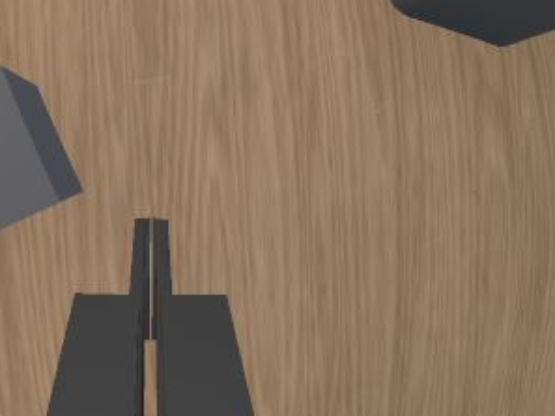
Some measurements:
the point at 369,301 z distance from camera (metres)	0.191
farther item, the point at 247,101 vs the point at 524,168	point at 524,168
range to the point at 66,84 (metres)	0.159
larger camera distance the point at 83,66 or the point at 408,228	point at 408,228
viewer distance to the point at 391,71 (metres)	0.185
